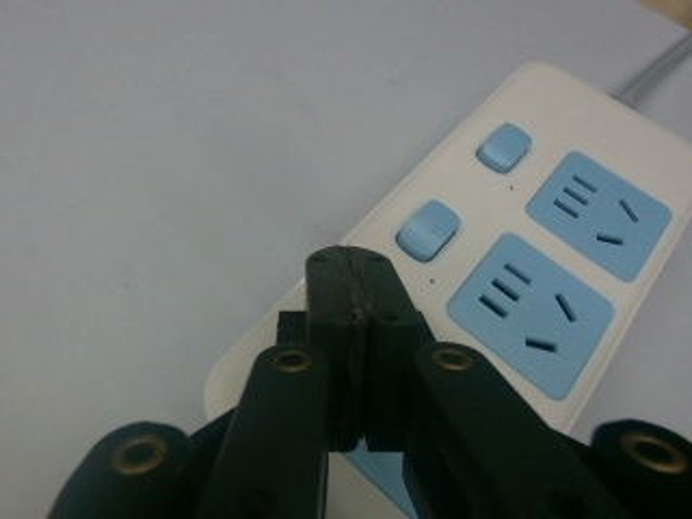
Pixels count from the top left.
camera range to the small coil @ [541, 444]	Small coil not found.
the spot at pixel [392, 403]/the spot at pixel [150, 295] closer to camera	The spot at pixel [392, 403].
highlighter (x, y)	No highlighter visible.
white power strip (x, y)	[537, 260]
